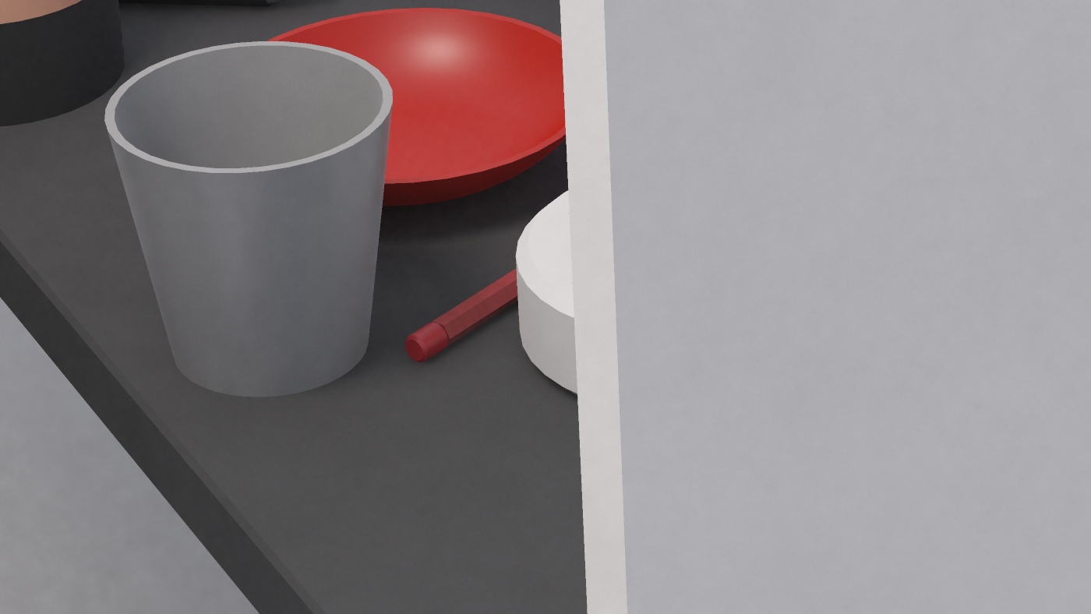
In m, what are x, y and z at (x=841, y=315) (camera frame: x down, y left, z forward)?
(0.002, -0.065, 0.844)

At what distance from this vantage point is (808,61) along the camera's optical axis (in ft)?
2.65

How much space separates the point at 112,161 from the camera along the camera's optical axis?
133.2 cm

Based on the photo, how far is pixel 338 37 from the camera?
1361mm

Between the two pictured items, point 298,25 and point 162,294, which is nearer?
point 162,294

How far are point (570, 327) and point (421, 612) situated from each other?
12.2cm

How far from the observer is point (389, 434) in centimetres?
116.8

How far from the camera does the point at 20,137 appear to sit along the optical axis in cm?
135.1

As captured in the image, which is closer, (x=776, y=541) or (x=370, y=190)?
(x=776, y=541)

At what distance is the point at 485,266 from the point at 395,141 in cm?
8.9

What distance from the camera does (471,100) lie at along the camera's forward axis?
1.35m

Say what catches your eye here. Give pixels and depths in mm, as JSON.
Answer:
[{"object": "cup", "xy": [258, 234], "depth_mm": 1151}]

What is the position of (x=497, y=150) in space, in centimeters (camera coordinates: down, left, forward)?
(-5.4, 1.7, 131.8)

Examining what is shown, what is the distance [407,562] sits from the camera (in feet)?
3.63

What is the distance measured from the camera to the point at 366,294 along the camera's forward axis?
1.19 m

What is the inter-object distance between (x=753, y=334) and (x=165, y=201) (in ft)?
1.17

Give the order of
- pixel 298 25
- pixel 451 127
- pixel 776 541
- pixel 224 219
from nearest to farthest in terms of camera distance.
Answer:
pixel 776 541, pixel 224 219, pixel 451 127, pixel 298 25

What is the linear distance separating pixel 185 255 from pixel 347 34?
8.65 inches
